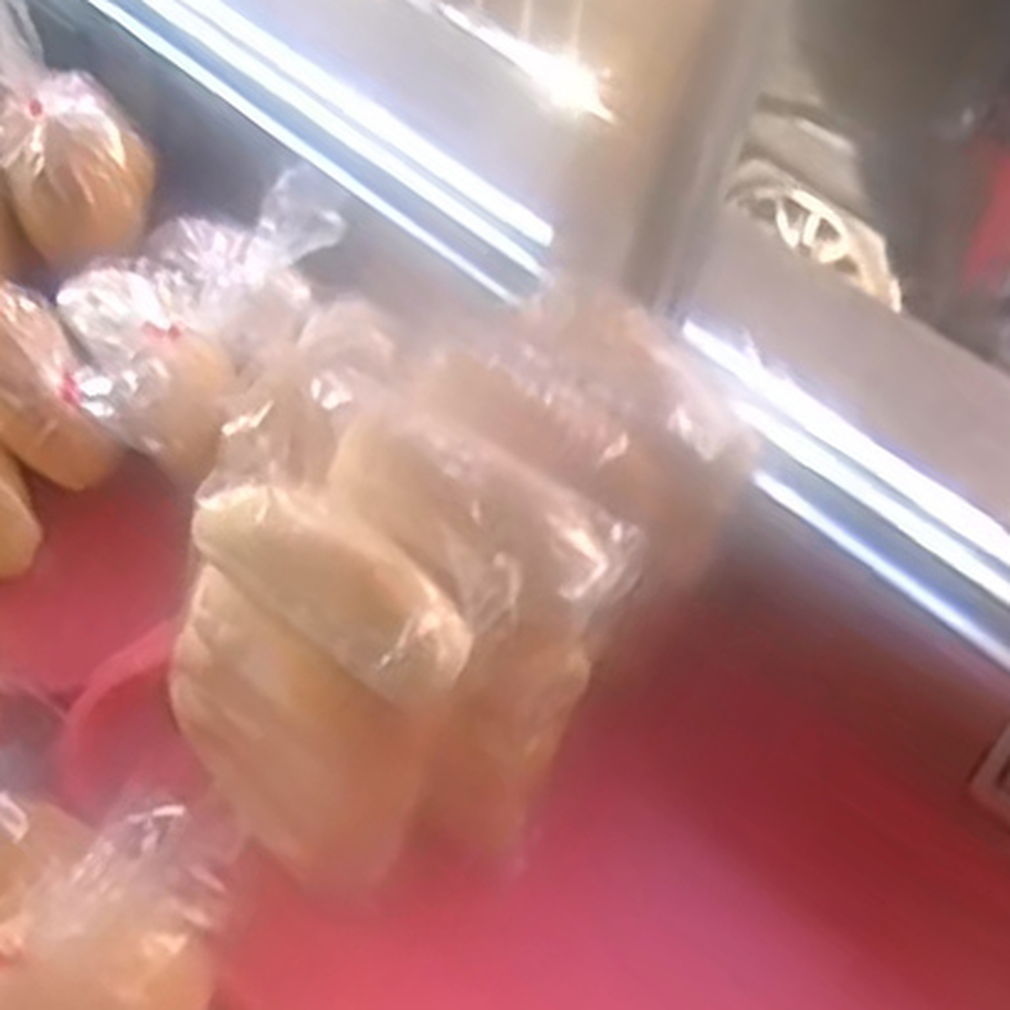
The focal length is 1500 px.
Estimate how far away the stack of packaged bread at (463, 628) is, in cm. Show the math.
Opposite edges: (607, 293), (244, 832)
Real size ≈ 29.2 cm
Size in pixels = sqrt((607 - 244)^2 + (832 - 293)^2) = 650 px
Depth = focal length * real size / size in pixels = 1500 * 29.2 / 650 = 67.4 cm
